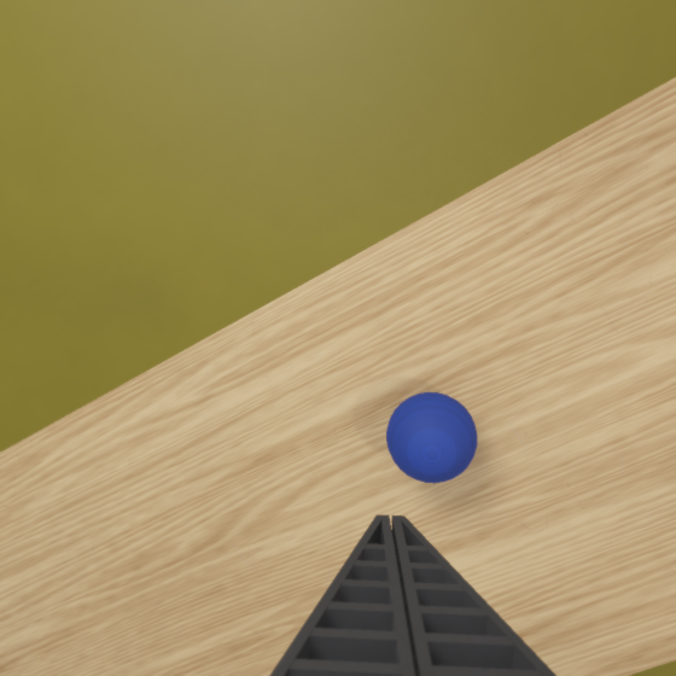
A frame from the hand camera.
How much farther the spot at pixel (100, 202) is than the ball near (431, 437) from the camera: 48 millimetres.
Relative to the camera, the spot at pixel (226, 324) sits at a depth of 285 millimetres.
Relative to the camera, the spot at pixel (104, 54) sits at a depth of 269 millimetres.
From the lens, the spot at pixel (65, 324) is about 299 millimetres away.
